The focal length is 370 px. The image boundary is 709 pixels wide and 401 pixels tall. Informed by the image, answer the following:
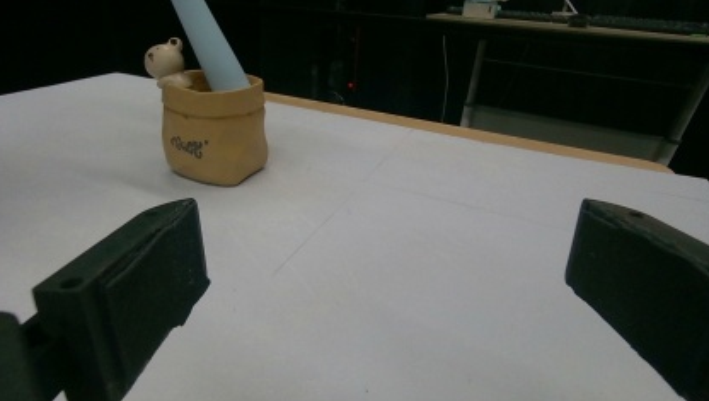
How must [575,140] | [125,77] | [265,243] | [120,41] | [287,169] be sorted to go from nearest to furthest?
[265,243] < [287,169] < [125,77] < [120,41] < [575,140]

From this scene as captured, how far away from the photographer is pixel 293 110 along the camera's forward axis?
483 mm

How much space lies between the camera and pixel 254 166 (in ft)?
1.013

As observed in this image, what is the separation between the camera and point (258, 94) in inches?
11.28

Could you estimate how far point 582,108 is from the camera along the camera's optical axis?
4.834 ft

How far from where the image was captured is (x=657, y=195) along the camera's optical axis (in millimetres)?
314

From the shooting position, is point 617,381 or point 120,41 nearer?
point 617,381

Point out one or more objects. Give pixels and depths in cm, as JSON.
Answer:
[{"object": "pot", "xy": [213, 128], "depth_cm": 27.4}, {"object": "blue handle", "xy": [207, 43], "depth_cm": 27.7}]

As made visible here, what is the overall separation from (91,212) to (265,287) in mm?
153

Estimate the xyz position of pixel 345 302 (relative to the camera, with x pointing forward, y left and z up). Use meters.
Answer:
(0.197, 0.005, -0.054)

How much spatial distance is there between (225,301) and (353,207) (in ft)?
0.393

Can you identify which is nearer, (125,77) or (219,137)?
(219,137)

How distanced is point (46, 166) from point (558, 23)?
4.648 feet

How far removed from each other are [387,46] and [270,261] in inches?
66.35

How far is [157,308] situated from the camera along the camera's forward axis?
0.237 ft

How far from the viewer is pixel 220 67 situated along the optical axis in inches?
11.18

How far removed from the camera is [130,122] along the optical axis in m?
0.420

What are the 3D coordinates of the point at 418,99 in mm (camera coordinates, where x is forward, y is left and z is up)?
(1727, -297, 468)
